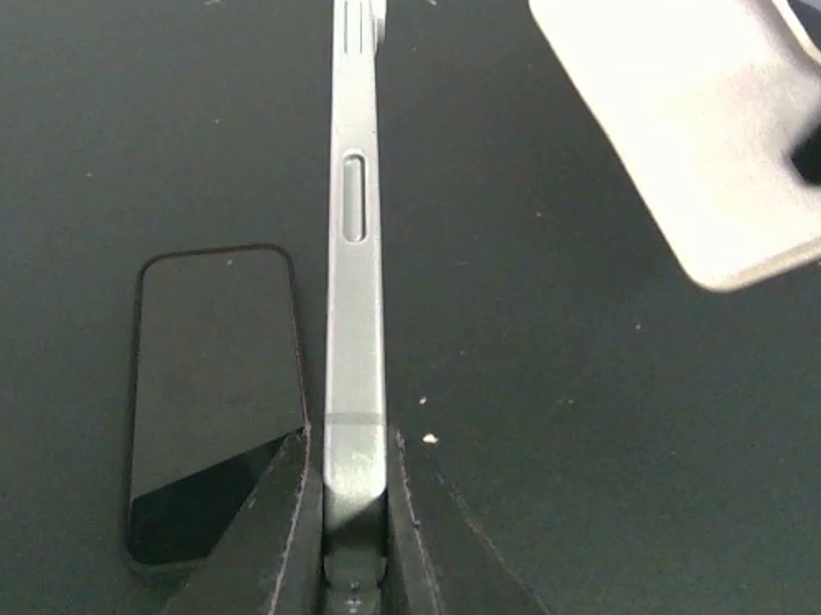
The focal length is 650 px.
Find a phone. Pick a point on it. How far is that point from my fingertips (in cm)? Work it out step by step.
Where the fingertips would meet: at (354, 469), depth ≈ 9.6 cm
Phone: at (219, 398), depth ≈ 26.7 cm
Ahead = object depth - fingertip depth = 26.7 - 9.6 = 17.1 cm
Right of the fingertips ≈ -5.5 cm
Down from the fingertips ≈ 3.0 cm
Distance = sqrt(ahead^2 + right^2 + down^2) = sqrt(17.1^2 + (-5.5)^2 + 3.0^2) = 18.2 cm
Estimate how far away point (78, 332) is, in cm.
29.9
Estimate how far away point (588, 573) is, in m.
0.236
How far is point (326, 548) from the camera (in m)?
0.064
